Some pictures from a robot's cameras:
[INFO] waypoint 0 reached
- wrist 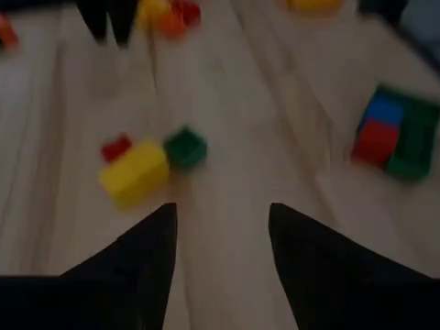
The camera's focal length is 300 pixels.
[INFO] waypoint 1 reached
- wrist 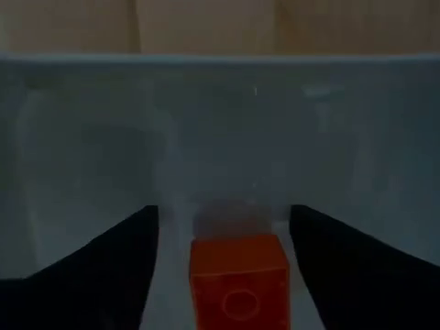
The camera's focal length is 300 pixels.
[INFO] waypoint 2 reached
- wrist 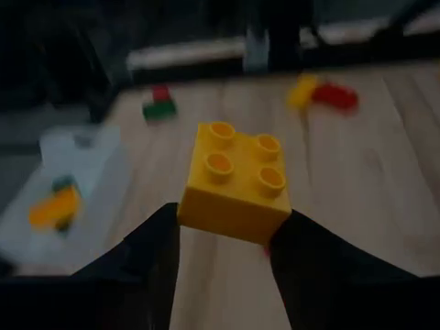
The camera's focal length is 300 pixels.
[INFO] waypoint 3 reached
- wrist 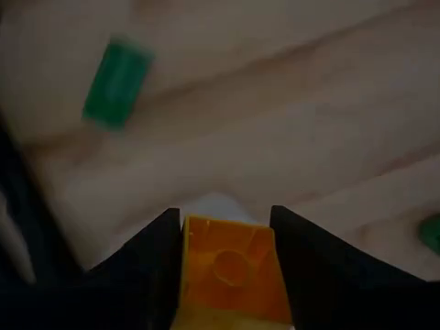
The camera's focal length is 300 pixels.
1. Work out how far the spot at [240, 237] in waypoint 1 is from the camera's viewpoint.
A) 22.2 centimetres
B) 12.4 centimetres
B
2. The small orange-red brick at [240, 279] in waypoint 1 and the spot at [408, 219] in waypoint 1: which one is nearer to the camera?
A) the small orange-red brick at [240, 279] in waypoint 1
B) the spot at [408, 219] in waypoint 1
A
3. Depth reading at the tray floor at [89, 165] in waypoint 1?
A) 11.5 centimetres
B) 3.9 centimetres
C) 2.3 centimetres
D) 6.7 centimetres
A
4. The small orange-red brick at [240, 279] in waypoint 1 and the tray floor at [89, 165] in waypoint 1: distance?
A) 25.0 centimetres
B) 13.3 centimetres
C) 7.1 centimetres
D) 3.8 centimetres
C
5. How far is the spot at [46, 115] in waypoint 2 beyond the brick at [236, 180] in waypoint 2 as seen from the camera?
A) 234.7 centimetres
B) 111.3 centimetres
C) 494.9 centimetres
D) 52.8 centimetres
A
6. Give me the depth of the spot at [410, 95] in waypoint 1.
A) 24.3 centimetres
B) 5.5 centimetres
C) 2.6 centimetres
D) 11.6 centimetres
D
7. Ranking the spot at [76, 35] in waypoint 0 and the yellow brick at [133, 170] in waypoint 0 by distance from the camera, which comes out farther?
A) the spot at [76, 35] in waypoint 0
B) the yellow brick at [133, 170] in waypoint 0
A
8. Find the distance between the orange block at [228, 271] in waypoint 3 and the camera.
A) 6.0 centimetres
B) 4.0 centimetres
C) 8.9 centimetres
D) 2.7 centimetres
C
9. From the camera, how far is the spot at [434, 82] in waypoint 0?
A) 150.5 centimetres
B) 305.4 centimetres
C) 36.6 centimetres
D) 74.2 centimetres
C
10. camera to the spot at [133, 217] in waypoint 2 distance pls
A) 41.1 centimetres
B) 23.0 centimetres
A
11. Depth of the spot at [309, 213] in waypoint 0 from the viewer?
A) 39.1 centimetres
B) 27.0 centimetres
B
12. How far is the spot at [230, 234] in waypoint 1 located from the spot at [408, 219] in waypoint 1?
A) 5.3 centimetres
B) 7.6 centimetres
B
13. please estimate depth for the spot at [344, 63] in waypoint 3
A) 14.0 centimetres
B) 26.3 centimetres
B
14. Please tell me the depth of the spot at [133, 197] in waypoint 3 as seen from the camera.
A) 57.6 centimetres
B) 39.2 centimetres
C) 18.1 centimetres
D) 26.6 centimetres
D
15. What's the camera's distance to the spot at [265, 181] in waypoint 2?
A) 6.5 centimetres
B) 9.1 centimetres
B
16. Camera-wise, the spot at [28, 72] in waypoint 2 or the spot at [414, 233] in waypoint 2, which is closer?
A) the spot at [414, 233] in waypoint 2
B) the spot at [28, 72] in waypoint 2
A
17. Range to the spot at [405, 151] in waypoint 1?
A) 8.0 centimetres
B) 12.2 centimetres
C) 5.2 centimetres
B
